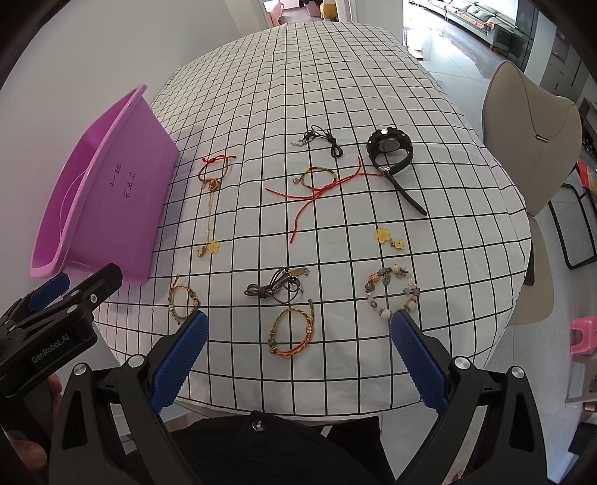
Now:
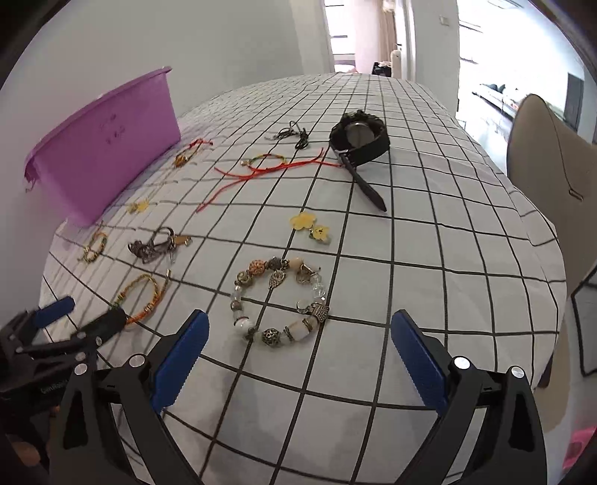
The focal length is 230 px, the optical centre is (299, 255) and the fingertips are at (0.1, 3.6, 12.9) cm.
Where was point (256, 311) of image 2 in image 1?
[384, 302]
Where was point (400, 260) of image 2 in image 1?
[441, 249]
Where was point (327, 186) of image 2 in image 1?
[381, 198]
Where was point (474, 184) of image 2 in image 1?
[468, 170]
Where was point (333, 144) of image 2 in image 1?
[369, 154]
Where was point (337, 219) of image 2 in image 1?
[401, 228]
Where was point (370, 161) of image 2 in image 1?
[402, 169]
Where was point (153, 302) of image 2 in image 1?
[310, 324]
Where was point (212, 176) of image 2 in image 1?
[272, 200]
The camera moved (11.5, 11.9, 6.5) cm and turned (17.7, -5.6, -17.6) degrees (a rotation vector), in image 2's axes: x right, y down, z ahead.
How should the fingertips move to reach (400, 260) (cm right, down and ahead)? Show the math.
In image 1: (441, 249)
Lens distortion: too large to triangulate
Estimated depth ≈ 14.9 cm
Right of the camera ≈ 7.0 cm
Down from the camera ≈ 0.4 cm
Offset = (right, down, depth) − fingertips = (7.0, 0.4, 14.9) − (0.1, 3.6, 12.9) = (6.9, -3.2, 2.0) cm
Between the fingers? no
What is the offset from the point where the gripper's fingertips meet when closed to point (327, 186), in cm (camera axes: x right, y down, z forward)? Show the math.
In image 1: (381, 198)
Lens distortion: small
Corrected for the turn = (381, 198) rotated by (-17.7, 5.6, 17.6) degrees = (409, 300)
Parallax in y = 300 − 186 = 114 px
Pixels from centre = 300 − 255 = 45 px
Depth = (focal length × move down − pixels from centre × move ahead) / parallax = (230 × 11.9 − 45 × 6.5) / 114 = (2737 − 292.5) / 114 = 2444.5 / 114 = 21.4 cm
Right of the camera ≈ 2.7 cm
Down from the camera ≈ -6.7 cm
Offset = (right, down, depth) − fingertips = (2.7, -6.7, 21.4) − (0.1, 3.6, 12.9) = (2.6, -10.3, 8.5) cm
Between the fingers? no
